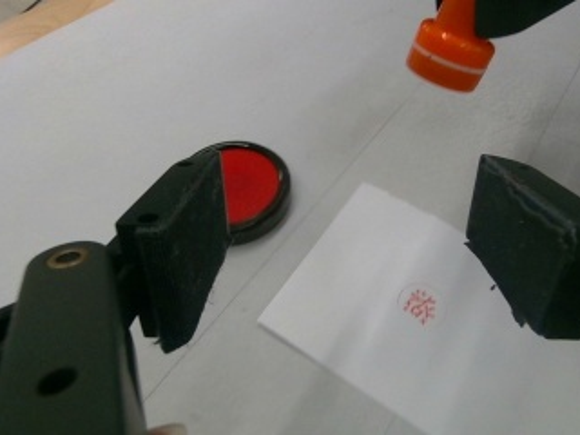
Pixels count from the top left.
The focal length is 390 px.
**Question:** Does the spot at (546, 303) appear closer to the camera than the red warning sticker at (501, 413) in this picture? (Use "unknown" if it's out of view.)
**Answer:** unknown

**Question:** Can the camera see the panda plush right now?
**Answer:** no

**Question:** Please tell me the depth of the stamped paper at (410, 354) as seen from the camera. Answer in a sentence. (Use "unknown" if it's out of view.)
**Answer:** The stamped paper at (410, 354) sits about 6.9 inches away.

